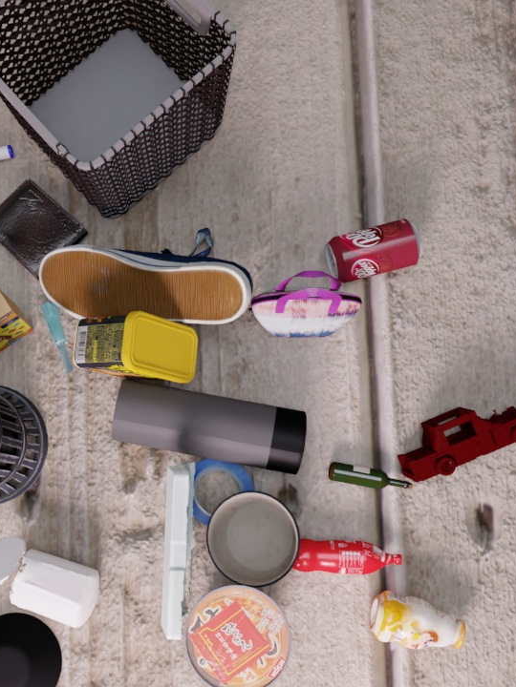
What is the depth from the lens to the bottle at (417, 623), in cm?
107.9
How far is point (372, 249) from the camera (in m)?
1.13
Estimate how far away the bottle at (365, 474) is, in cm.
113.0
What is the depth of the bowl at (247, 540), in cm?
109.2
